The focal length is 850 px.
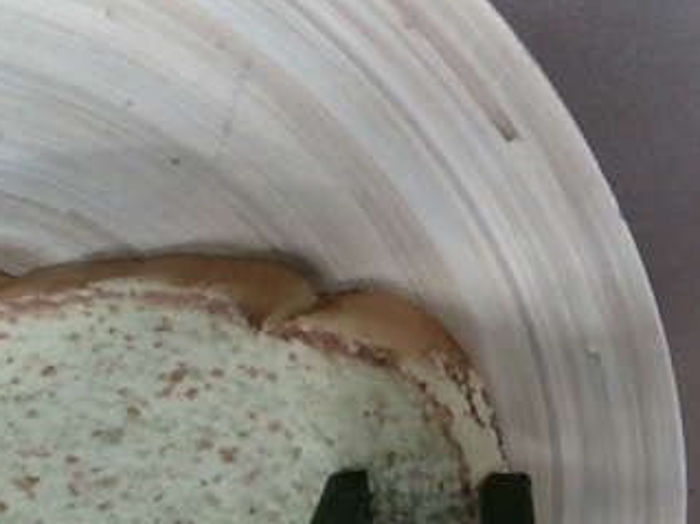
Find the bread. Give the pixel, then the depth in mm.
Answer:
(62, 450), 175 mm

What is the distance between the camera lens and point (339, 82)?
0.145 meters

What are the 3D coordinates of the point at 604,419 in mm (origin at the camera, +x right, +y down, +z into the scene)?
(46, 29, 151)

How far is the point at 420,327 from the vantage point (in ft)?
0.516

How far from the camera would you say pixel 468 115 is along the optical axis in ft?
0.451

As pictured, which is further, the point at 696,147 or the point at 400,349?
the point at 696,147

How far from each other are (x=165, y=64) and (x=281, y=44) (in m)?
0.024

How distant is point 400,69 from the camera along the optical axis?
139mm

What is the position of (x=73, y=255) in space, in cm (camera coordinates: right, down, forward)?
(-5.6, -0.2, 18.7)

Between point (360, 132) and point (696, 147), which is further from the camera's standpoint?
point (696, 147)

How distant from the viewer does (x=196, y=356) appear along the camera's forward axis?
0.531ft

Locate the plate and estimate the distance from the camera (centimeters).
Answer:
(216, 55), 15.2 centimeters

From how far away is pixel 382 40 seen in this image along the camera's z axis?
0.450 feet

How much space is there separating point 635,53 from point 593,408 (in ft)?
0.242

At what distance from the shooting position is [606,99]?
0.567ft

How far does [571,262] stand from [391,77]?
0.044 metres

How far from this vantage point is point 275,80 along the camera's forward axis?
0.494 feet

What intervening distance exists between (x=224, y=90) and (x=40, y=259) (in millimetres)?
60
